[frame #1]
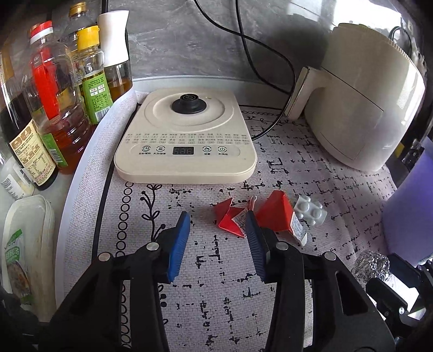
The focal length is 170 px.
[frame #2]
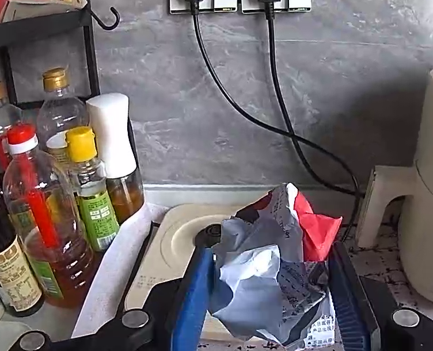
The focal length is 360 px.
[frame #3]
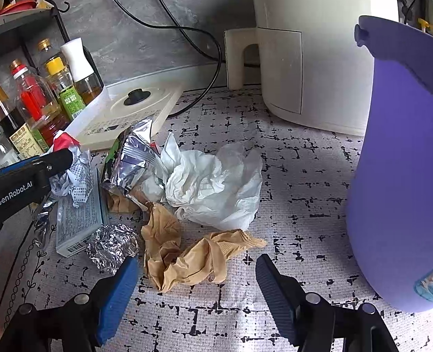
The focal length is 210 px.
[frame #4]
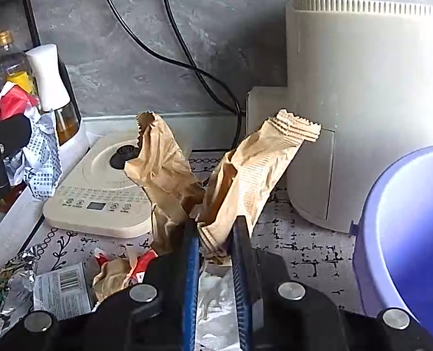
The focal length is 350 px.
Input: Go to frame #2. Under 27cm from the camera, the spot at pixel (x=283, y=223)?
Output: yep
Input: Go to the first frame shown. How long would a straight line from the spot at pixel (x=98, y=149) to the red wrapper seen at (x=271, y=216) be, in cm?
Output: approximately 22.6cm
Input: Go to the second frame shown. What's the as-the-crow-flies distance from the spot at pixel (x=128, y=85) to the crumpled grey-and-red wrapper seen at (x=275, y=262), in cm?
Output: approximately 41.8cm
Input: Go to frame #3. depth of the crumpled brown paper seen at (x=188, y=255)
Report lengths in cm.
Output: approximately 13.0cm
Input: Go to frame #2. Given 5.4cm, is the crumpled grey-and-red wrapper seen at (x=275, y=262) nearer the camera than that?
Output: nope
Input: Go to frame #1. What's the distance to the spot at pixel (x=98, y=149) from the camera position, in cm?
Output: approximately 18.3cm
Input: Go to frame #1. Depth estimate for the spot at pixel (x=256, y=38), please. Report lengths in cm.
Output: approximately 24.7cm
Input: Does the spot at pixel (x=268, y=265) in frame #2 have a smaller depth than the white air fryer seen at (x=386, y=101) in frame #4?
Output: yep
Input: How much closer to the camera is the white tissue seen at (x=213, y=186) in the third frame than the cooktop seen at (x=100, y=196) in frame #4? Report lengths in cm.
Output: 26.2cm
